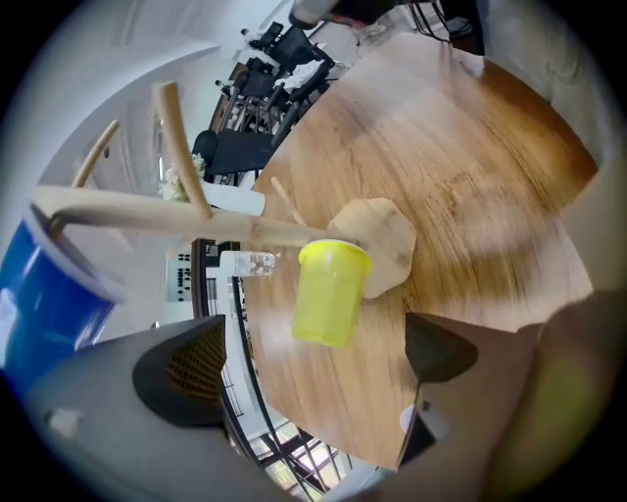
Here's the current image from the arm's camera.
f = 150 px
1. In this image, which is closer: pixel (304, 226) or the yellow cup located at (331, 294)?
The yellow cup located at (331, 294).
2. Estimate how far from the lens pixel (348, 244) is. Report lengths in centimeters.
11.4 cm.
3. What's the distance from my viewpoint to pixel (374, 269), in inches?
8.1 in.
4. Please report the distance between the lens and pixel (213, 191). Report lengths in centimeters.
38.9 cm.
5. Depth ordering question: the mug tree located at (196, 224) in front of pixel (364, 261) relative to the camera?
Yes.
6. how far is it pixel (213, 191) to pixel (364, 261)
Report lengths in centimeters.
48.4 cm.
